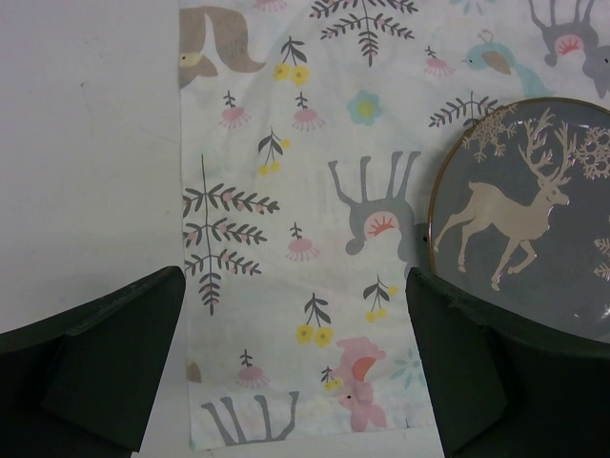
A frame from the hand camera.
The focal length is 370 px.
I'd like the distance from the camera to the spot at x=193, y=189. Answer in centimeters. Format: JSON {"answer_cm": 27.4}
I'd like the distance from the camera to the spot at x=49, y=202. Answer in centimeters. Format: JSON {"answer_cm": 26.7}
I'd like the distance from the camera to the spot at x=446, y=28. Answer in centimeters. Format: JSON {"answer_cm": 29.5}
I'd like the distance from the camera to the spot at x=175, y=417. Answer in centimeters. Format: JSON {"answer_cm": 26.9}
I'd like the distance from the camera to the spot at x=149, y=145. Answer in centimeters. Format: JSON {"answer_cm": 27.4}
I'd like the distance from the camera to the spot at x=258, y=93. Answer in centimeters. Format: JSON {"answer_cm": 27.9}
